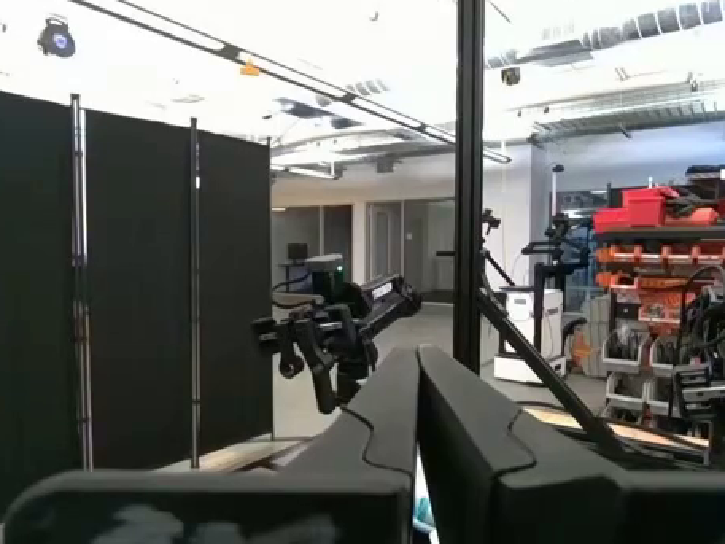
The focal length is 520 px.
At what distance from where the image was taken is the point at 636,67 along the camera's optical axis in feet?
14.603

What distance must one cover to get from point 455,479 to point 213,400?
2787mm

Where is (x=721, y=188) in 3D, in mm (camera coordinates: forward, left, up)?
(2672, -1877, 436)

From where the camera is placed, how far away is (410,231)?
15.919ft

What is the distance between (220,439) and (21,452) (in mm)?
1021

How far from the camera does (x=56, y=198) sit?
6.432 feet

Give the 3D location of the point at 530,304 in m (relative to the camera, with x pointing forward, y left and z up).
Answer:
(3.825, -1.249, -0.244)

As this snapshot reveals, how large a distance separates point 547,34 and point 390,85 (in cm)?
134.3

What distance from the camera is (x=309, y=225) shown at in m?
4.920

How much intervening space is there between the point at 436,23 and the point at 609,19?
1.286 meters

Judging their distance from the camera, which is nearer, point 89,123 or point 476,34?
point 476,34

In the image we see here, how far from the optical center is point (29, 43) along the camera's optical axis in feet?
11.567

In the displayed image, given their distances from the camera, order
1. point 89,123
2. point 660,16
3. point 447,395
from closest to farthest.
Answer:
1. point 447,395
2. point 89,123
3. point 660,16

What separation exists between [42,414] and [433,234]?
11.647ft

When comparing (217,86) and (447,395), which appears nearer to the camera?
(447,395)

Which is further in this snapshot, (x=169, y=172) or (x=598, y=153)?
(x=598, y=153)

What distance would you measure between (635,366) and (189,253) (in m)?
2.097

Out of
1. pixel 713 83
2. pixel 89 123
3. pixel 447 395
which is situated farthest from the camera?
pixel 713 83

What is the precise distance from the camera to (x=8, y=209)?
1821mm

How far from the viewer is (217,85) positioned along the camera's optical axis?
14.607ft

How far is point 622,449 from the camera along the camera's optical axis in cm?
70.3

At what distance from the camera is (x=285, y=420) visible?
333.3 cm

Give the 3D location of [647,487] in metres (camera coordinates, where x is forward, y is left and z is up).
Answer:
(0.034, -0.019, -0.014)
